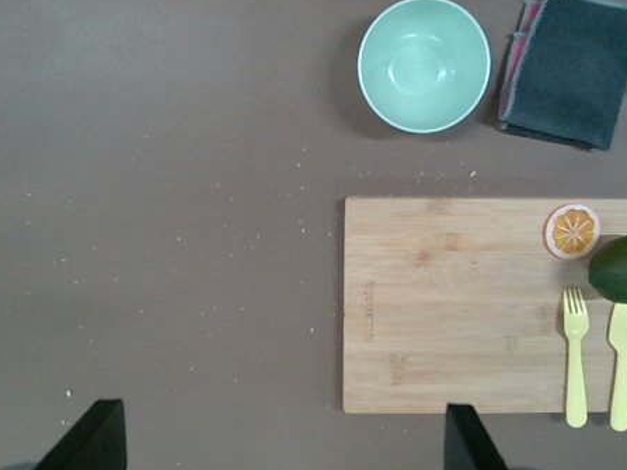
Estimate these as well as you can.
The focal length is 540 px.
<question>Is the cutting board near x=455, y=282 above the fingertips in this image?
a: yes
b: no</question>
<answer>a</answer>
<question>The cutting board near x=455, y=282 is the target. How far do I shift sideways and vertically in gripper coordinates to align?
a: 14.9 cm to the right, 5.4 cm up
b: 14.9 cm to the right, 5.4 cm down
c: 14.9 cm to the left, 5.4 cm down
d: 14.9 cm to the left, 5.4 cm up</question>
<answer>b</answer>
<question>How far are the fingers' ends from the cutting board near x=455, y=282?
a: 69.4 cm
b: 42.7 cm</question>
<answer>b</answer>
